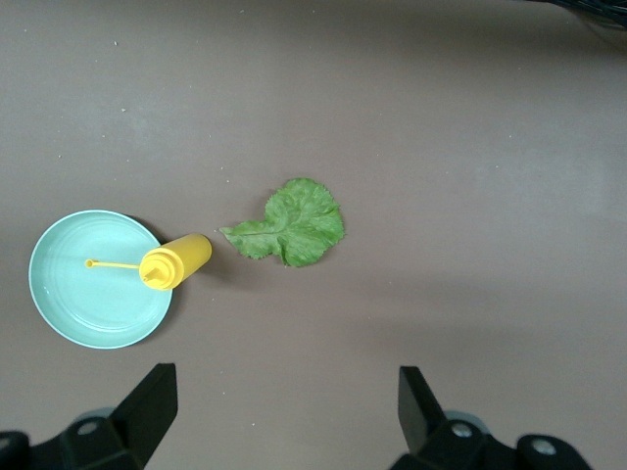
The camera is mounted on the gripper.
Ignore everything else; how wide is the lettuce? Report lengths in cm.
15 cm
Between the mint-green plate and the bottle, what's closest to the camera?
the bottle
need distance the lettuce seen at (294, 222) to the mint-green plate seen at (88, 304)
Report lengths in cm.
32 cm
